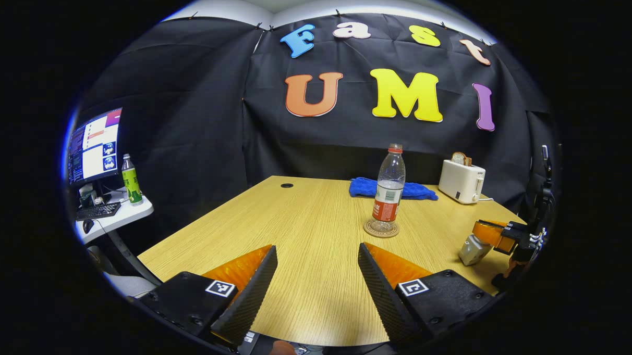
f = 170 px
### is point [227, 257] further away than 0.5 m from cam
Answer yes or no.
No

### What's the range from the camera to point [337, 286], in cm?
19.6 cm

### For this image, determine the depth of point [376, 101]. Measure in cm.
64.7 cm

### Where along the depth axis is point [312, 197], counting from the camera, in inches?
21.9 in

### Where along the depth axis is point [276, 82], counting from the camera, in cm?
73.7 cm

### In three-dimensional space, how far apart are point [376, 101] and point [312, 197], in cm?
55.1 cm

